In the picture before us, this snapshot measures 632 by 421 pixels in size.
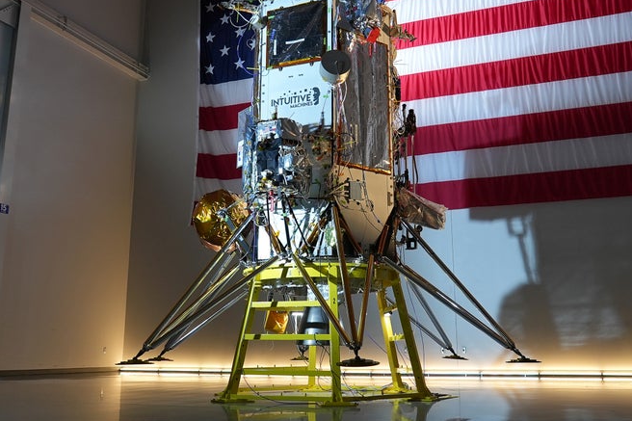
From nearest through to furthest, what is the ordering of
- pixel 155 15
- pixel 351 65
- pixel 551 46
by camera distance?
pixel 351 65, pixel 551 46, pixel 155 15

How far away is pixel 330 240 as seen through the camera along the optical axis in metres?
4.79

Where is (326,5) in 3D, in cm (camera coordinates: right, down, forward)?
(8, -161, 503)

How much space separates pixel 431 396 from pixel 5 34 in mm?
7262

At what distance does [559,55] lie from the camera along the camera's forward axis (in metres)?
8.20

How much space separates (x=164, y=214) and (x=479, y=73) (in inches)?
211

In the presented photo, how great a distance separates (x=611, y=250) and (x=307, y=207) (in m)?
4.77

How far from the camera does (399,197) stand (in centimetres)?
540

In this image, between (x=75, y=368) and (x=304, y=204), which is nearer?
(x=304, y=204)

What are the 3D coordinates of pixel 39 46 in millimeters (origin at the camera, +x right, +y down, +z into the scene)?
(-3962, -2353, 9284)

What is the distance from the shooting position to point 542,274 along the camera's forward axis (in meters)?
8.12

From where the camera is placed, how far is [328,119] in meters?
4.81

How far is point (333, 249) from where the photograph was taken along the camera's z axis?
4789mm

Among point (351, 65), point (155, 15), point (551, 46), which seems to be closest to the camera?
point (351, 65)

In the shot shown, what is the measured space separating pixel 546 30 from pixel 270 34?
4.62 metres

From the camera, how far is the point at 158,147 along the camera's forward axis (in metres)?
10.7

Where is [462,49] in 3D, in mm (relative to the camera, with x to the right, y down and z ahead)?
(1984, -2172, 8664)

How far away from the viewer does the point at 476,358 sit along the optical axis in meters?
8.26

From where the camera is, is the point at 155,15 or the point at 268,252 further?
the point at 155,15

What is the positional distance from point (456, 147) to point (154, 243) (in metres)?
5.06

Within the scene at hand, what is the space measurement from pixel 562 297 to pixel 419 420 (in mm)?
5218

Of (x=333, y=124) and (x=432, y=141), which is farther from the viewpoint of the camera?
(x=432, y=141)

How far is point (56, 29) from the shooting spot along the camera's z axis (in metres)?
9.45
